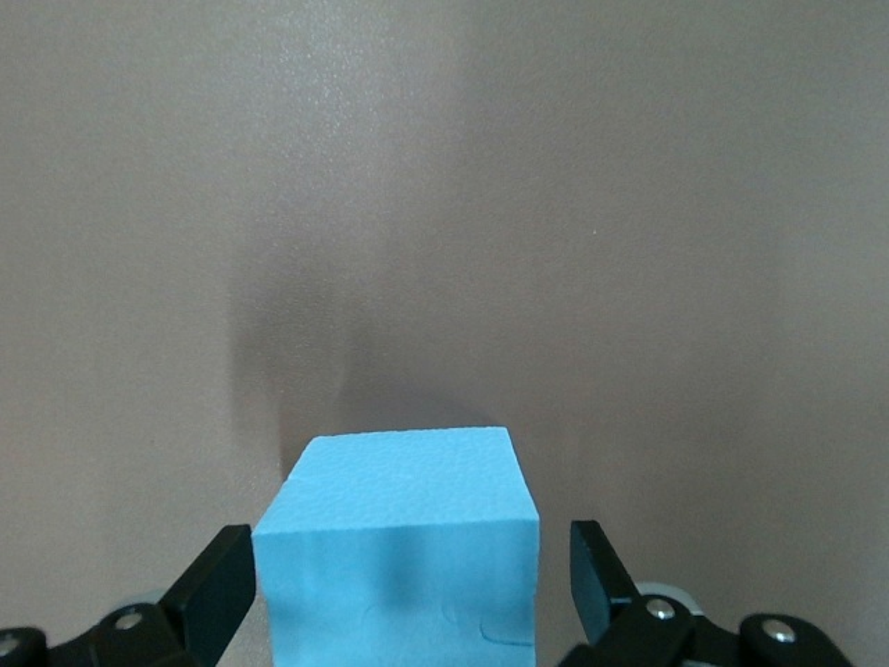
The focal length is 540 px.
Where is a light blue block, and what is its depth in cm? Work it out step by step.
Position in the image: (396, 542)
Edges: (254, 546), (538, 546)
Apparent span = 538 - 254 = 284 px
Real span ≈ 5.9 cm
Depth = focal length × real span / apparent span = 540 × 5.9 / 284 = 11.2 cm
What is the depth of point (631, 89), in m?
0.15
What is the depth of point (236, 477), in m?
0.17
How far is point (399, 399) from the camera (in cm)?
16.8
